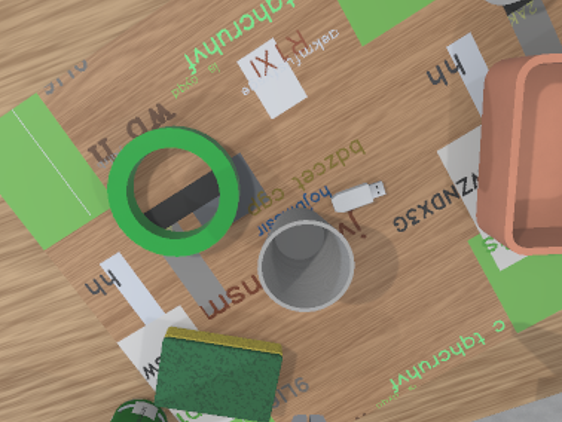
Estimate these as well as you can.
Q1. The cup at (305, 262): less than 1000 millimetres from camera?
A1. yes

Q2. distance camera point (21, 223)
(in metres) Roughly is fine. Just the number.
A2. 0.47

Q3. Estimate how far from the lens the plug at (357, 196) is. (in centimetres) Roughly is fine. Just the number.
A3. 46

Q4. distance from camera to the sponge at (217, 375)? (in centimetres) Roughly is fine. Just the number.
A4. 47

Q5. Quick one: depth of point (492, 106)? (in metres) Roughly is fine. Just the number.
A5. 0.43

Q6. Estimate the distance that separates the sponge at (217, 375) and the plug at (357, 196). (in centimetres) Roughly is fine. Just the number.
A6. 20

